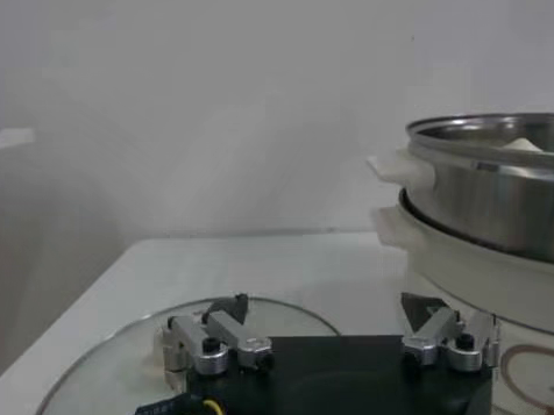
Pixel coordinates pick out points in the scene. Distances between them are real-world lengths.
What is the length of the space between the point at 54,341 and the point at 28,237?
1.222 feet

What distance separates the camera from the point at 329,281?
53.2 cm

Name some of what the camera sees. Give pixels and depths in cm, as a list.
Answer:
- cover (118, 353): 41.9 cm

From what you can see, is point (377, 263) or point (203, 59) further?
point (203, 59)

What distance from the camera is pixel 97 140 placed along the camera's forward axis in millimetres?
676

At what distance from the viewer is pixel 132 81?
0.641 metres

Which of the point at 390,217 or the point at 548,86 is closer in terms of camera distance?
the point at 390,217

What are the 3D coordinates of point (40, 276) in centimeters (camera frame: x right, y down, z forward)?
(-45.5, 13.3, 76.8)

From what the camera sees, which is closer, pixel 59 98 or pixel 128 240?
pixel 59 98

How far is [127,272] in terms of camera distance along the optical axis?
600 mm

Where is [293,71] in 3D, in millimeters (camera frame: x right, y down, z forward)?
(28, -219, 618)

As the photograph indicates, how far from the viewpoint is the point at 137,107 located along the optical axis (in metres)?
0.654

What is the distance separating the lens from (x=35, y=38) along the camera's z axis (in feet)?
2.063

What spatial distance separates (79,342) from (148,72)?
41.6 centimetres

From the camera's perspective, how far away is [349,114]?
0.634 m

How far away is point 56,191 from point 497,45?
0.790 m

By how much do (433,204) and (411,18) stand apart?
0.406m

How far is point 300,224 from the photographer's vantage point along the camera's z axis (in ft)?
2.306
